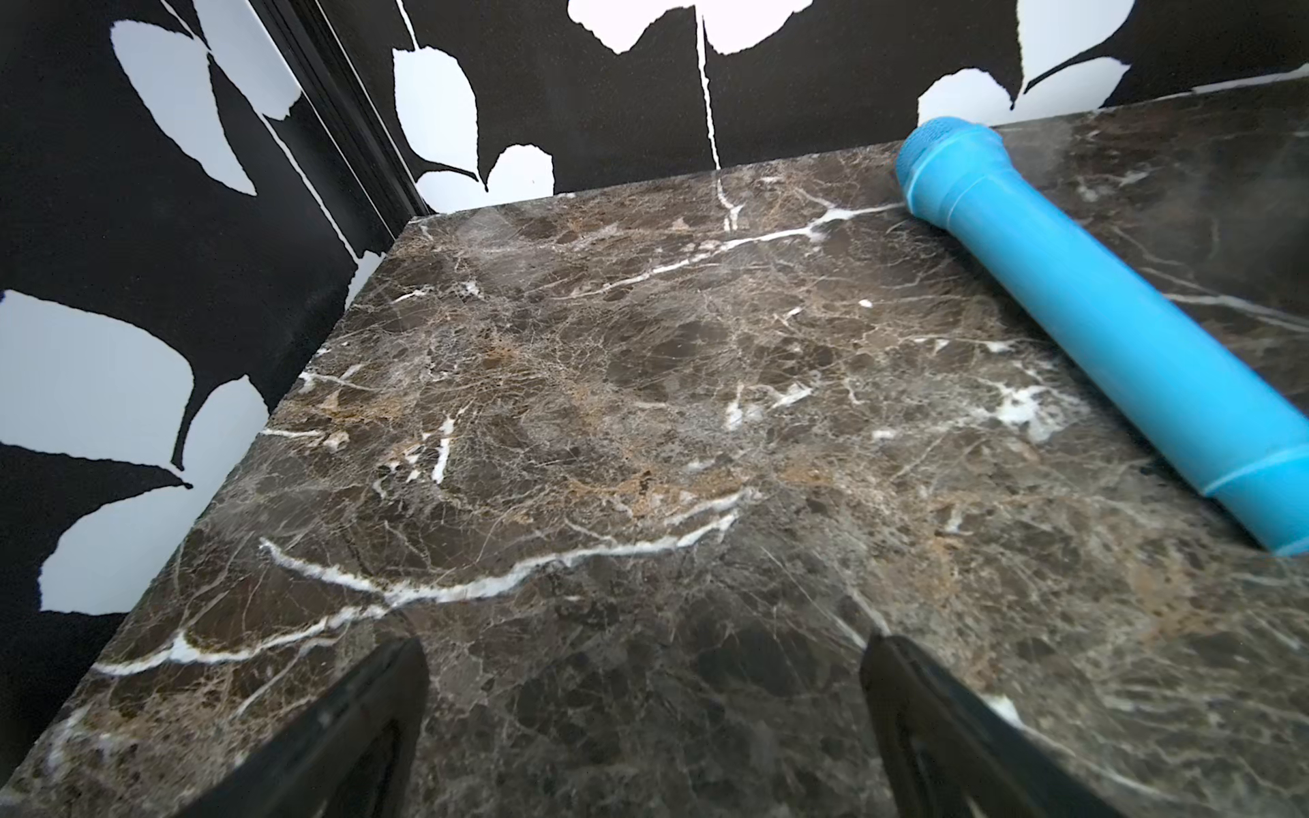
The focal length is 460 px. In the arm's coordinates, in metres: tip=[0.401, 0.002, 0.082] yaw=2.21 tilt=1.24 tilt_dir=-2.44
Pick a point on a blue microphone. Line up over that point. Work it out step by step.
Blue microphone: at (1156, 390)
Where the gripper would land: (682, 727)
Gap right in the image ≈ 0.173 m
Gap up in the image ≈ 0.080 m
Image right, in the arm's axes = (cos(yaw), sin(yaw)) = (cos(2.21), sin(2.21)) = (-0.597, 0.803)
Image up, in the arm's axes = (-sin(yaw), cos(yaw)) = (-0.803, -0.597)
Move = gap right × image right + gap up × image up = 0.173 × (-0.597, 0.803) + 0.080 × (-0.803, -0.597) = (-0.168, 0.091) m
Target = tip + move = (0.401, 0.002) + (-0.168, 0.091) = (0.233, 0.093) m
Length of the move = √((-0.168)² + 0.091²) = 0.191 m
Already lined up (within 0.02 m)? 0.191 ≥ 0.02, so no
